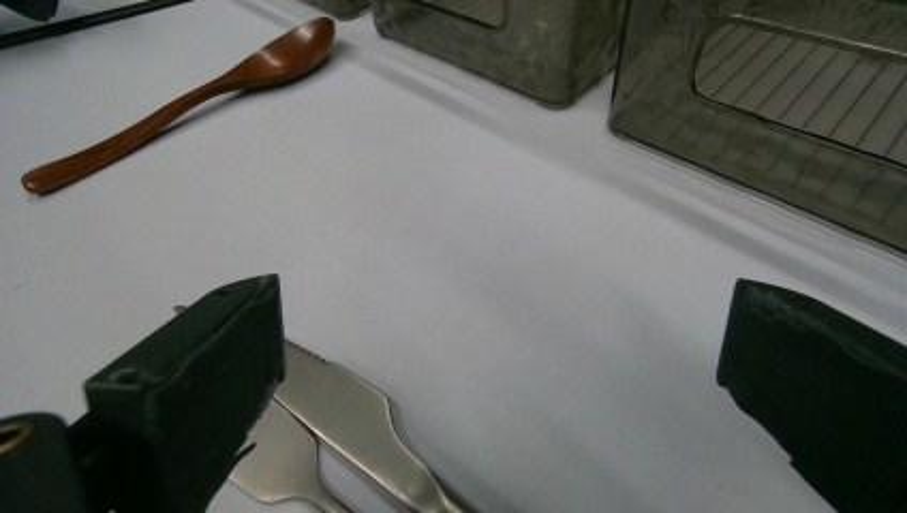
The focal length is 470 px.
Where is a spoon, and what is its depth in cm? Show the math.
Location: (279, 65)
Edges: (35, 193), (333, 33)
Span in the image = √((333 - 35)² + (193 - 33)²) = 338 px
Actual span ≈ 17.3 cm
Depth = focal length × actual span / span in the image = 470 × 17.3 / 338 = 24.1 cm
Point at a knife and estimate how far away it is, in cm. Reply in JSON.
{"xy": [332, 400], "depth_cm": 14.5}
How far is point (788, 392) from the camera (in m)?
0.074
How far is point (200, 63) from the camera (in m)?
0.299
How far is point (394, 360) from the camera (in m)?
0.154
